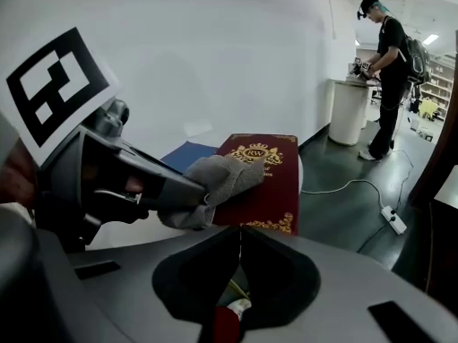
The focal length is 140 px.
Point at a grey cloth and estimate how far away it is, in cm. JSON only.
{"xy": [224, 175], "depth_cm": 16.3}
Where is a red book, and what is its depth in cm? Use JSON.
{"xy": [270, 206], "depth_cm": 14.7}
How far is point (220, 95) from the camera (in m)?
0.648
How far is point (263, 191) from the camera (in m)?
0.168
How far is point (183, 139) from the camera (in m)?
0.609
